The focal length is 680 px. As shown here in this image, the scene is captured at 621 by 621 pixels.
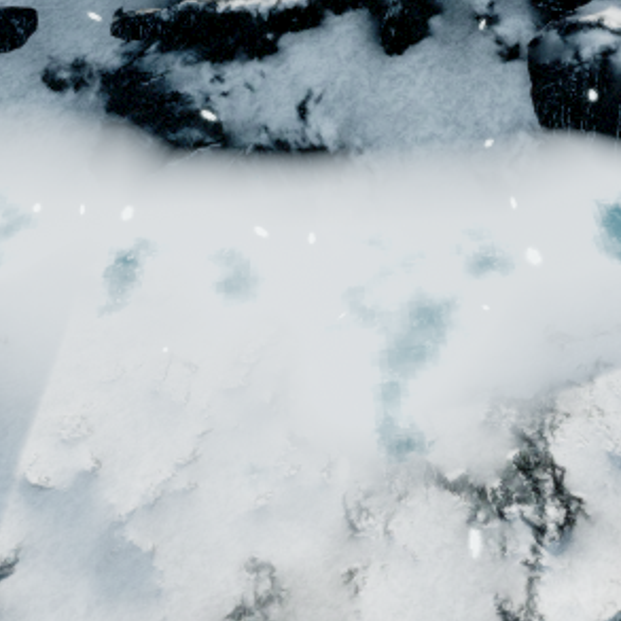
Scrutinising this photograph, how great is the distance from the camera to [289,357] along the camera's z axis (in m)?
4.06

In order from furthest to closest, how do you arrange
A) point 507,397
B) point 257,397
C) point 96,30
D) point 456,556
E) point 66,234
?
point 96,30 > point 66,234 > point 257,397 > point 507,397 > point 456,556

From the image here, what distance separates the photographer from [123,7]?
5.41 meters

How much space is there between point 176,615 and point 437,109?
10.7 feet

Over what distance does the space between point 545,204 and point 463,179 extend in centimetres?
59

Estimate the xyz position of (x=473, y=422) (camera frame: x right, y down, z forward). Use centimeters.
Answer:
(88, 57, 361)

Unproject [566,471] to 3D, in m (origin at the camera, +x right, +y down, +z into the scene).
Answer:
(1.23, 0.75, 3.21)

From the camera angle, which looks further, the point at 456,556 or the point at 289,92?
the point at 289,92

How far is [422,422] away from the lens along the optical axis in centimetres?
374

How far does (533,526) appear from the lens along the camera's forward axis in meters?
3.05

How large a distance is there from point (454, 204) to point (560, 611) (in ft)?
8.13

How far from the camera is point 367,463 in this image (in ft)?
11.9

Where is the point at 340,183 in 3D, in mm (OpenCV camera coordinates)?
(218, -881, 4580)

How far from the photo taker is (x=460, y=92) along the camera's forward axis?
4.53 m

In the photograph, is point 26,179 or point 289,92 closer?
point 289,92

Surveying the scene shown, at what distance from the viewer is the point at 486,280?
4.19 m

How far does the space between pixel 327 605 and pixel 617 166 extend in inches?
127

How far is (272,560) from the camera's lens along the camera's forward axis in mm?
3383

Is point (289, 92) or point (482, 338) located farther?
point (289, 92)

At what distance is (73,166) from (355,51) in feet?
6.94

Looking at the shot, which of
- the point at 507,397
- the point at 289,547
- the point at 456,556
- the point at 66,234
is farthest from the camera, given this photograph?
the point at 66,234

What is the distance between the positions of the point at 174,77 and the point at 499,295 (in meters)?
2.80

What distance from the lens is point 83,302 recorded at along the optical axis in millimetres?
4425
